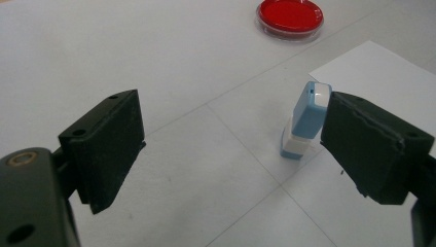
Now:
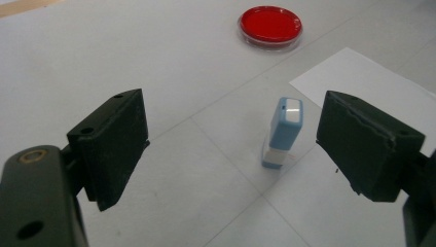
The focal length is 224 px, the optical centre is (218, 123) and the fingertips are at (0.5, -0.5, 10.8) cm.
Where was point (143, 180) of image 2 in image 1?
[156, 165]
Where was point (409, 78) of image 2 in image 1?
out of view
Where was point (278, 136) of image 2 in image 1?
[303, 122]
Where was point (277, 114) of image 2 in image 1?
[303, 99]
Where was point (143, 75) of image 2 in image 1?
[158, 60]
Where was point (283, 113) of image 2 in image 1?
[311, 97]
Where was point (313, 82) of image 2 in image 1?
[334, 74]
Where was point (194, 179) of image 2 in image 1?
[210, 166]
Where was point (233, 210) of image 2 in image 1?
[251, 199]
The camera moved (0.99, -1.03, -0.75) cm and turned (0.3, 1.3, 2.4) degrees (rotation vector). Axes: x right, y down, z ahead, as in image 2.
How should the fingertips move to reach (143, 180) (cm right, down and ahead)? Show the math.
Match in image 1: (156, 165)
Lens distortion: small
With the camera's turn undone = (156, 165) rotated by (-0.3, -1.3, -2.4) degrees = (152, 169)
Parallax in y = 169 − 180 = -11 px
Pixels from centre = 169 − 123 = 46 px
Depth = (focal length × move down − pixels from centre × move ahead) ÷ parallax = (224 × (-1.03) − 46 × (-0.75)) ÷ (-11) = (-230.72 − (-34.5)) ÷ (-11) = -196.22 ÷ (-11) = 17.8 cm
Right of the camera = (x − centre x) × depth ÷ focal length = (143 − 218) × 17.8 ÷ 224 = -6.0 cm
Down from the camera = (y − centre y) × depth ÷ focal length = (180 − 123) × 17.8 ÷ 224 = 4.5 cm
From the fingertips = (right, down, depth) − fingertips = (-6.0, 4.5, 17.8) − (0.5, -0.5, 10.8) = (-6.5, 5.0, 7.0) cm
Would closing now pinch that exact spot? no
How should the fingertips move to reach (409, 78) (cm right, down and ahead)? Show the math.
Match in image 1: out of view, so can't triangulate
Estimated depth ≈ 24.1 cm
Right of the camera ≈ 20.9 cm
Down from the camera ≈ -4.9 cm
From the fingertips = (right, down, depth) − fingertips = (20.9, -4.9, 24.1) − (0.5, -0.5, 10.8) = (20.4, -4.4, 13.3) cm
Would closing now pinch that exact spot? no
